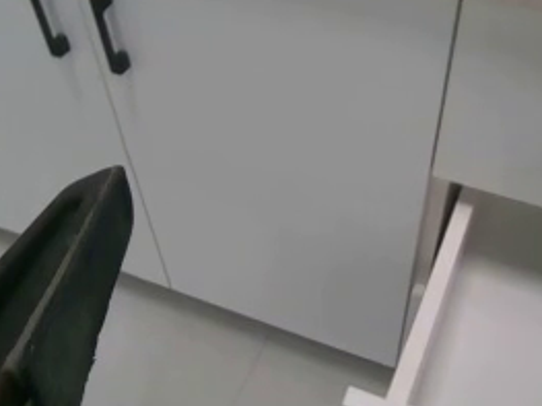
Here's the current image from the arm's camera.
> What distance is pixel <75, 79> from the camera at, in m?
~0.767 m
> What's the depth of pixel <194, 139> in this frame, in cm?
~76.0 cm
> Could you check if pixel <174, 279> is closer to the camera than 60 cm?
no
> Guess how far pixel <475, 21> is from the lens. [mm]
~507 mm
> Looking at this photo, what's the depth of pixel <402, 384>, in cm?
~54.8 cm
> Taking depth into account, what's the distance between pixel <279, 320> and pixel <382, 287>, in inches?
~8.5 in
